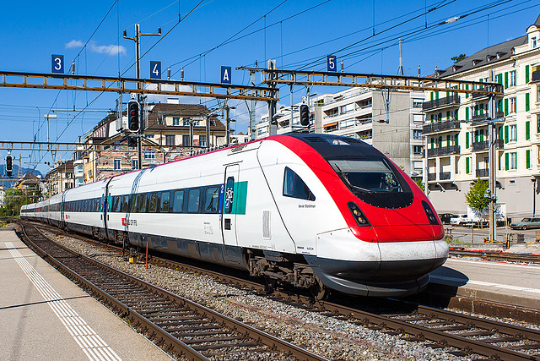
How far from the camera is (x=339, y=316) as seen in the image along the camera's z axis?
9.47 meters

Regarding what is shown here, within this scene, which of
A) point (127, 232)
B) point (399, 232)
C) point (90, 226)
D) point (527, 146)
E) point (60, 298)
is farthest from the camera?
point (527, 146)

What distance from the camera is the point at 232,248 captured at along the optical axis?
12469mm

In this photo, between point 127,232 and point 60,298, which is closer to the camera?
point 60,298

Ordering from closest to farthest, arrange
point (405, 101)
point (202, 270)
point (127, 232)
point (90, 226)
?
point (202, 270), point (127, 232), point (90, 226), point (405, 101)

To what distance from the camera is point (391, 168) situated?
10.5 meters

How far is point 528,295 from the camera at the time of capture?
9516 mm

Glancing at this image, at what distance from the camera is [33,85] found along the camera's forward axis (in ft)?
63.5

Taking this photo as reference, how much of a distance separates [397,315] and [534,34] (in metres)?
46.7

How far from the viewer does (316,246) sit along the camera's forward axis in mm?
9312

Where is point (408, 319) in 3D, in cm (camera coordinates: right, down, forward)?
(234, 235, 916)

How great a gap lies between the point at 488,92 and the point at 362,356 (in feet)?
77.6

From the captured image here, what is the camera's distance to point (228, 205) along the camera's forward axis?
41.8ft

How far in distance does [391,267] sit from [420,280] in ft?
3.40

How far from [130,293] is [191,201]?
3.34 m

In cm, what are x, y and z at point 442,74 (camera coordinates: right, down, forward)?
(2036, -1244, 6419)

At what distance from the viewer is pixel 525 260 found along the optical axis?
1727 cm

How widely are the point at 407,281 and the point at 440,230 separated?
1153mm

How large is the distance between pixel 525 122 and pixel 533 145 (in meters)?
2.54

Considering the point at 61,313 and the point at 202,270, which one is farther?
the point at 202,270

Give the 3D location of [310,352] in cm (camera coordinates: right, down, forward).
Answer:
(51, 219, 691)

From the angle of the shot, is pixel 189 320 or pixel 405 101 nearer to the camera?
pixel 189 320

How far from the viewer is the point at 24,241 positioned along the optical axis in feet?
110
